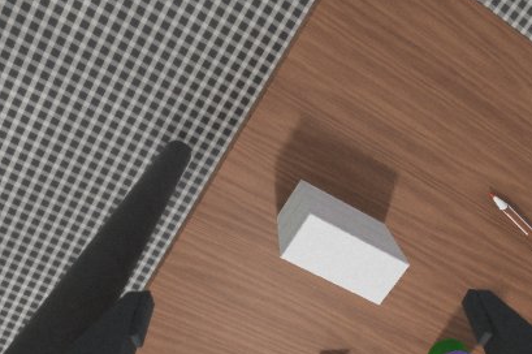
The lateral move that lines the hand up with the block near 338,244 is 3cm to the right.
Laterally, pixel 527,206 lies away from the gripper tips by 23cm to the right.
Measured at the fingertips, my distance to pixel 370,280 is 19cm.
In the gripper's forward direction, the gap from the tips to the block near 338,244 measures 11cm.
